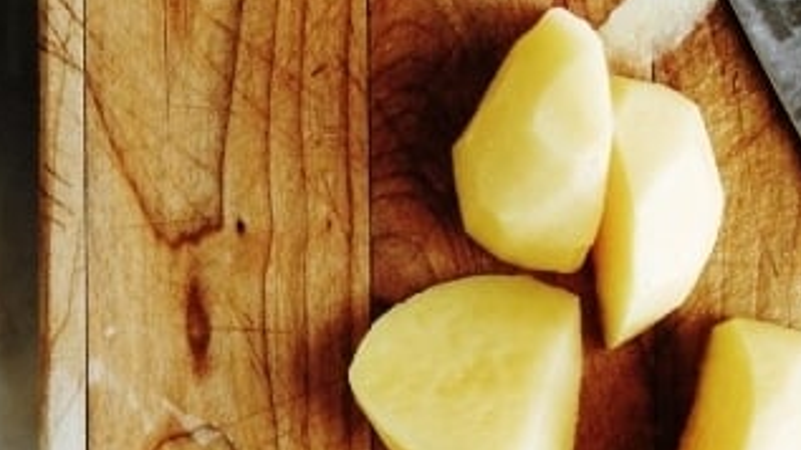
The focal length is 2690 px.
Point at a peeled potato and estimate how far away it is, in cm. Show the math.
Location: (655, 208)
Opposite edges: (640, 332), (668, 87)
Size in the image = sqrt((668 - 640)**2 + (332 - 87)**2) = 247 px
Real size ~ 4.8 cm
Depth = focal length * real size / size in the image = 2690 * 4.8 / 247 = 52.3 cm
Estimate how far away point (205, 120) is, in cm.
54.0
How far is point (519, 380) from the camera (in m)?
0.524
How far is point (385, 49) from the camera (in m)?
0.539
